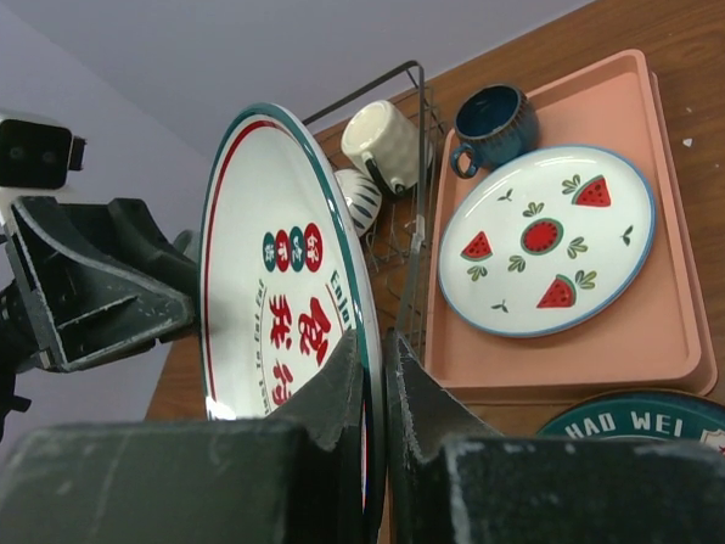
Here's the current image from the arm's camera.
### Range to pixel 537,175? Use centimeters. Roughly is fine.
49

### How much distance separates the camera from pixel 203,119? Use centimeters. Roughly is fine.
94

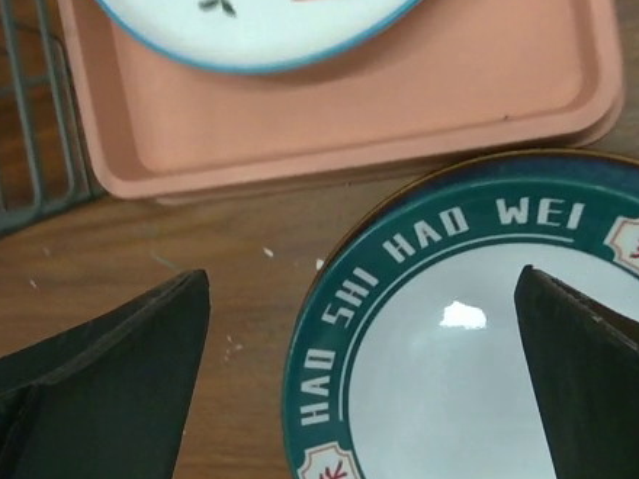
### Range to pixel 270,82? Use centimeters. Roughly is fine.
25

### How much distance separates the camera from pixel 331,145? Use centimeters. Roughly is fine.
24

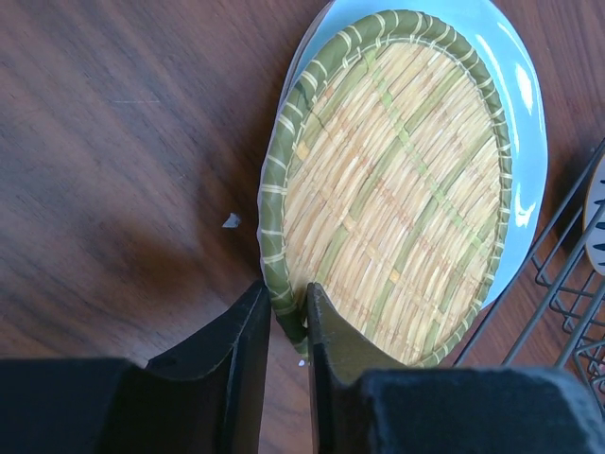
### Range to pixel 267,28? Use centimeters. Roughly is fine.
17

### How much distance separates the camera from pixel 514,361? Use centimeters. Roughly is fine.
29

